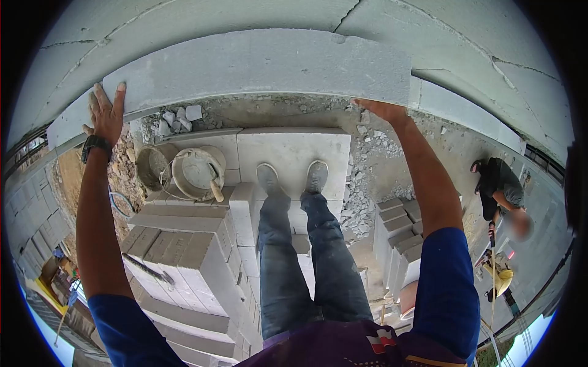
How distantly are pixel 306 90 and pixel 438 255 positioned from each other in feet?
1.028

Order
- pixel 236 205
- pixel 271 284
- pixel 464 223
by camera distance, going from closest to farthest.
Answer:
1. pixel 271 284
2. pixel 236 205
3. pixel 464 223

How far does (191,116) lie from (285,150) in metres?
0.668

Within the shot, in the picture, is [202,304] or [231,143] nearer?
[202,304]

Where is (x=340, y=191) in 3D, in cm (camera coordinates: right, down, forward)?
(27.2, 2.4, 108.1)

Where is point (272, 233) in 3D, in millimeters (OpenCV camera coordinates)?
(-88, 182, 731)

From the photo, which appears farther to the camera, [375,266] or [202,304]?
[375,266]

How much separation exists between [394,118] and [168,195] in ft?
3.534

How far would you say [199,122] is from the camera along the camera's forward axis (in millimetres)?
1048

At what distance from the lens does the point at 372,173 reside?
122.0 cm

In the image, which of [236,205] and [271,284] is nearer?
[271,284]

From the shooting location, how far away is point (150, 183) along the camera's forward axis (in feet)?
2.792

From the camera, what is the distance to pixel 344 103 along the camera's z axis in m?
1.016

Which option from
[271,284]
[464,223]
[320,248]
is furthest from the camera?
[464,223]

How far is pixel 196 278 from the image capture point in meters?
0.561

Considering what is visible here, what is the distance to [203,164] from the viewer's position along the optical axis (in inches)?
34.28

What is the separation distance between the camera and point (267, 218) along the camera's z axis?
0.800m

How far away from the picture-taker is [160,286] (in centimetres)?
62.4

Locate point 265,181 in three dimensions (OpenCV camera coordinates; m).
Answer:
(-0.149, -0.030, 0.977)

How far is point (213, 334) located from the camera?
0.663 metres

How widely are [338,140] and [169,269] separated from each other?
974 mm

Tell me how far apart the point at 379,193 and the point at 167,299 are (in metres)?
1.533

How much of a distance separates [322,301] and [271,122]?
3.213 feet
